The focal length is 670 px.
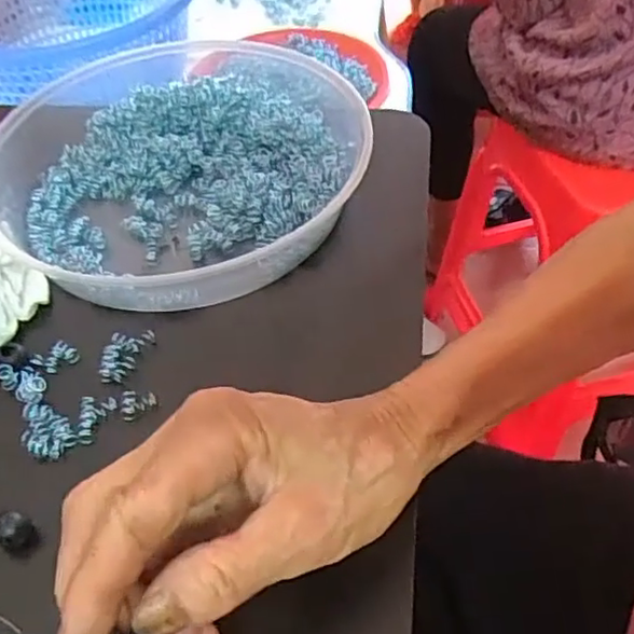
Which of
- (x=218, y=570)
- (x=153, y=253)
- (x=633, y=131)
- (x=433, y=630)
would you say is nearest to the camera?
(x=218, y=570)

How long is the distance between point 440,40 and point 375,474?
3.786ft

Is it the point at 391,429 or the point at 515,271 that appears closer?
the point at 391,429

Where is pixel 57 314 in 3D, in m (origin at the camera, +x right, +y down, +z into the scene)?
(-0.142, -0.001, 0.366)

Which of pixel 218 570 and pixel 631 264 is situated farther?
pixel 631 264

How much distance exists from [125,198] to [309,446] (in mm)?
262

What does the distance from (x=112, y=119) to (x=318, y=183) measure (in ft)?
0.53

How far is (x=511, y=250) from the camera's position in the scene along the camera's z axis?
1.47m

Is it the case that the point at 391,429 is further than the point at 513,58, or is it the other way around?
the point at 513,58

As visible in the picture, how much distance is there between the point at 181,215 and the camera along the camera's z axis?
0.41m

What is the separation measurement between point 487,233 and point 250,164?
3.105ft

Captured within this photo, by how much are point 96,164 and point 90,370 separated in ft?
0.54

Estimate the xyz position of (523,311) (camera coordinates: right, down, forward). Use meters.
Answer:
(0.086, -0.002, 0.282)

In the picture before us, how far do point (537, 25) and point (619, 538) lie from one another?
0.59 m

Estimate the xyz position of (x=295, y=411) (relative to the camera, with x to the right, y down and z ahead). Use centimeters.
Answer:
(-0.7, 3.2, 23.0)

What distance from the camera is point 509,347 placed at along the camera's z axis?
271 millimetres

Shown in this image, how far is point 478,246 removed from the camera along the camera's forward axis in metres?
1.31

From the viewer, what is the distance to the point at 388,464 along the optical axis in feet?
0.74

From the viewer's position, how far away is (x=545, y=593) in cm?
48.9

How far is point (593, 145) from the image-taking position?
0.82 m

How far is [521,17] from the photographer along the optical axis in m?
0.82

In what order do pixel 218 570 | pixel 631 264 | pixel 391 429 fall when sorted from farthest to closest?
1. pixel 631 264
2. pixel 391 429
3. pixel 218 570

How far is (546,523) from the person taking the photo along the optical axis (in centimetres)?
49.7
